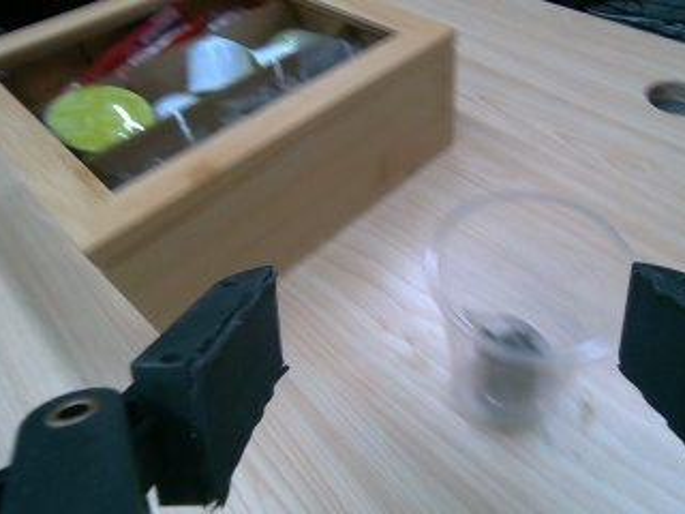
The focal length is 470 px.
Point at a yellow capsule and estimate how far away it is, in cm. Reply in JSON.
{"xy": [95, 116], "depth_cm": 26.8}
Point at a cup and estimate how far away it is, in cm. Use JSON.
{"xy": [525, 307], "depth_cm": 19.6}
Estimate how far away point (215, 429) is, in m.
0.067
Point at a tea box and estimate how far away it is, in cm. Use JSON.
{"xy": [279, 161], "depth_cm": 23.1}
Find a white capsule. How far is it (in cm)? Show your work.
Location: (217, 63)
Edge pixels: (187, 64), (253, 64)
Apparent span = 253 − 187 = 66 px
True span ≈ 4.3 cm
Distance = focal length × true span ÷ apparent span = 470 × 4.3 ÷ 66 = 30.6 cm
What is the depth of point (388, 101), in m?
0.269
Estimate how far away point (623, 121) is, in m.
0.353
